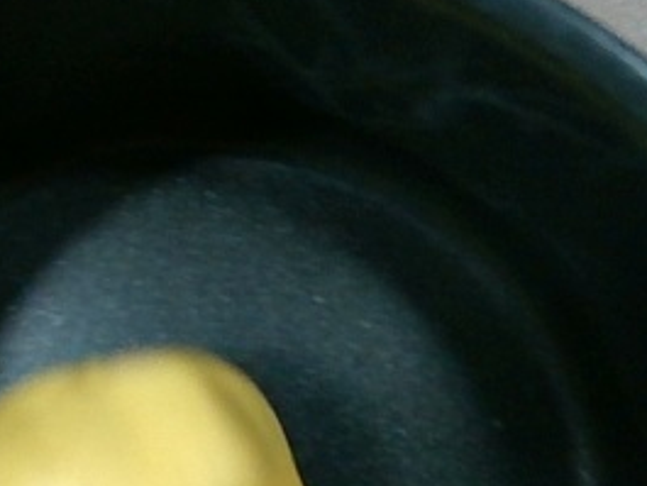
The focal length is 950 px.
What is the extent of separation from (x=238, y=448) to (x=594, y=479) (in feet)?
0.222

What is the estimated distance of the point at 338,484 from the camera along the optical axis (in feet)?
0.562

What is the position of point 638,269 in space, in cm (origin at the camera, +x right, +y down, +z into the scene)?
(4.0, 0.4, 12.9)

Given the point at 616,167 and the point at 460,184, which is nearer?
the point at 616,167

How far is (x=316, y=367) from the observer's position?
17.3cm

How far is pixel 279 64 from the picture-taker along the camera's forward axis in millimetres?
130

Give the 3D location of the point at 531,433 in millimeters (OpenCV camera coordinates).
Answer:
(36, 34, 170)

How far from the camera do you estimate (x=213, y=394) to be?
138 mm

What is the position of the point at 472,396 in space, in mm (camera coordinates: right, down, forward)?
(26, 28, 172)

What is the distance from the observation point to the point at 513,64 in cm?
10.5

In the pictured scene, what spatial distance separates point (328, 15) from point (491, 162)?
38mm

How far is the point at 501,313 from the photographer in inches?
6.67

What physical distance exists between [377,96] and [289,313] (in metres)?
0.055

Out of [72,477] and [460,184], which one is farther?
[460,184]

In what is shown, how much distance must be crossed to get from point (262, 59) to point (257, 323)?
0.060m

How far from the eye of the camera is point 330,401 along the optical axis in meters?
0.172

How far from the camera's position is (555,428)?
169 mm

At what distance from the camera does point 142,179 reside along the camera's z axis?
0.173 meters

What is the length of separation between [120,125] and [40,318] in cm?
4.2

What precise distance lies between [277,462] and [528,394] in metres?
0.052
